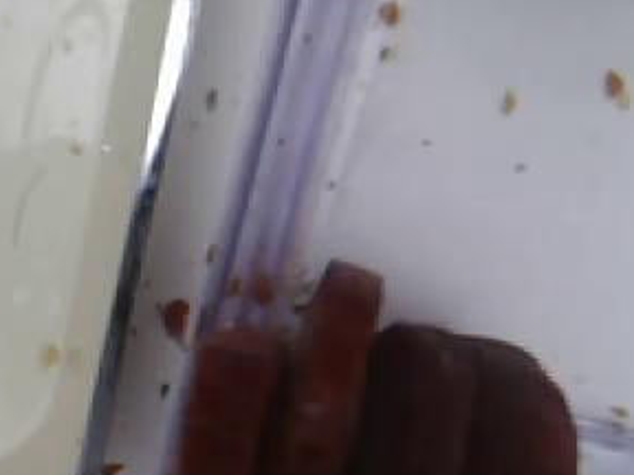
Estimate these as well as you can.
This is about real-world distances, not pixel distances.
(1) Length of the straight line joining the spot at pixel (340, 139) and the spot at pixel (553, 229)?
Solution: approx. 3.4 centimeters
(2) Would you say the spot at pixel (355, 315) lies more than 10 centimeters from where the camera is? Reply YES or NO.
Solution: YES
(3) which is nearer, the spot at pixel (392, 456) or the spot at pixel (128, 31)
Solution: the spot at pixel (392, 456)
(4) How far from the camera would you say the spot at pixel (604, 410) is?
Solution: approx. 17.2 centimeters
